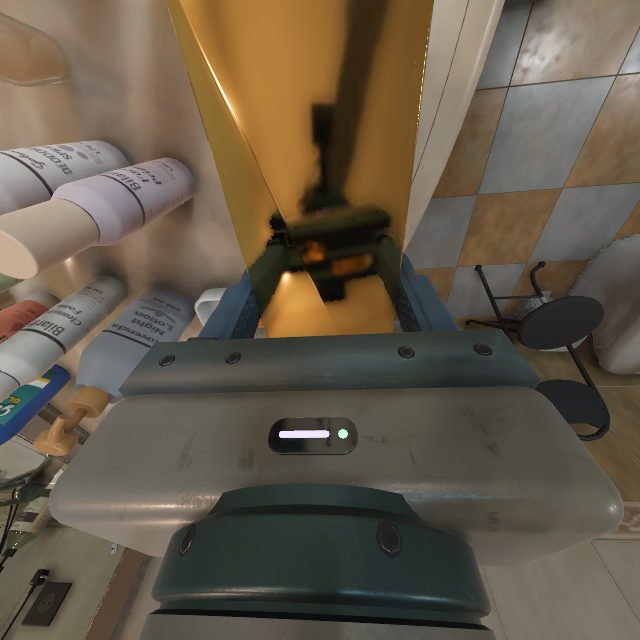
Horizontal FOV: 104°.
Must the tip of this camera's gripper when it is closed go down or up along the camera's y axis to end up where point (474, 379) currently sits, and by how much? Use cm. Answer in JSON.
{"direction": "down", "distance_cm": 4.6}

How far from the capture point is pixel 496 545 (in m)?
0.050

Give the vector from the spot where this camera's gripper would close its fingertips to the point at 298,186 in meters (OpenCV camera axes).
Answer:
(-0.013, -0.021, -0.062)

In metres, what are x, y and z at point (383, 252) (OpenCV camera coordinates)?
(0.029, -0.031, 0.115)

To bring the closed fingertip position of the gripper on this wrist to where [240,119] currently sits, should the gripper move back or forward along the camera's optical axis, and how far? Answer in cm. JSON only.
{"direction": "back", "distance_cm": 7.4}

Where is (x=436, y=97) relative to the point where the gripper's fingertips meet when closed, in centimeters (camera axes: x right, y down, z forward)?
(9.5, -15.7, 5.3)

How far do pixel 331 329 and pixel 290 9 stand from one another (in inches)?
4.73

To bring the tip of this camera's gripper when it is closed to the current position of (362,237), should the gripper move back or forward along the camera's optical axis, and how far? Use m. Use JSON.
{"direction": "back", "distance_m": 0.050}

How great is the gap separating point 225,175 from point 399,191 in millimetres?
68

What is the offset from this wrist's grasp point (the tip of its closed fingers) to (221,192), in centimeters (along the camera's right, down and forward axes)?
(-10.8, -10.3, 10.5)

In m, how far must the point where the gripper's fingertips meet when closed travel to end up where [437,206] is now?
1.146

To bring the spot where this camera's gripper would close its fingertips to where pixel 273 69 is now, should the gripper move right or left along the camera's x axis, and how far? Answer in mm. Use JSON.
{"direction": "left", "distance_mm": 19}

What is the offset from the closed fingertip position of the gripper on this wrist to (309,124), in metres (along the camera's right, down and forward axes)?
(-0.008, -0.036, -0.074)

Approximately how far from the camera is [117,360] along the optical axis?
0.252 metres

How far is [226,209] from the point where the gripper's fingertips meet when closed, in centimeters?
18.2

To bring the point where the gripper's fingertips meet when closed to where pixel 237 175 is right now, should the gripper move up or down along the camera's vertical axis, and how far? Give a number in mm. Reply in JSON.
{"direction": "up", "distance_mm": 24}

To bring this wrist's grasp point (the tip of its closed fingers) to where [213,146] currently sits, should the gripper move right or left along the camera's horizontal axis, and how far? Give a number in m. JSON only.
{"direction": "left", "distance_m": 0.043}

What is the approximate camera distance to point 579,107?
34.17 inches

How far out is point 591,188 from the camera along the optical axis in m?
1.022

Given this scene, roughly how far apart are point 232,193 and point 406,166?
0.068 metres
